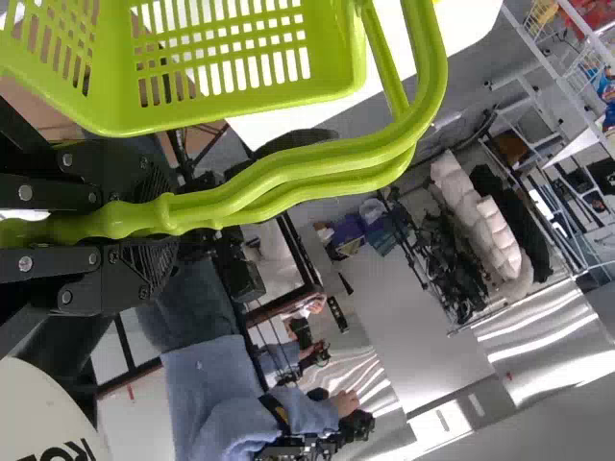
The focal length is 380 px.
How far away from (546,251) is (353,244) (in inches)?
82.22

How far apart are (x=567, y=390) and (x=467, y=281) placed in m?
1.41

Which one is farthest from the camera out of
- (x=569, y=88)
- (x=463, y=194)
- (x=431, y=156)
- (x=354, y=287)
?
(x=354, y=287)

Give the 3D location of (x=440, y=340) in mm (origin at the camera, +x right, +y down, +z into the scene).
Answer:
(1629, 1385, 4577)

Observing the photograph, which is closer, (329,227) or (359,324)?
(359,324)

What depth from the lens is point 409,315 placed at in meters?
4.72

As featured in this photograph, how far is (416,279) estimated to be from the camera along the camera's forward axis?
15.672 ft

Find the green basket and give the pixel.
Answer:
(232, 110)

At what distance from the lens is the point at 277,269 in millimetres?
2343

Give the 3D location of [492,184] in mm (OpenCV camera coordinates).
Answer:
(1582, -358, 3200)

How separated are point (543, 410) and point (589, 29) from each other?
3211 millimetres

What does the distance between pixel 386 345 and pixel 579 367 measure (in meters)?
2.04

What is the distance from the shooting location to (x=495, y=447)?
10.561 ft

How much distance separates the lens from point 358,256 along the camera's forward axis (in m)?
5.02

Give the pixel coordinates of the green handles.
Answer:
(287,177)

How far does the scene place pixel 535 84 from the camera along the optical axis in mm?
2926

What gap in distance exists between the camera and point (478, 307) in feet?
9.73

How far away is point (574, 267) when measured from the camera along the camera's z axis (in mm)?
3191

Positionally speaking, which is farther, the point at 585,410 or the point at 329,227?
the point at 329,227
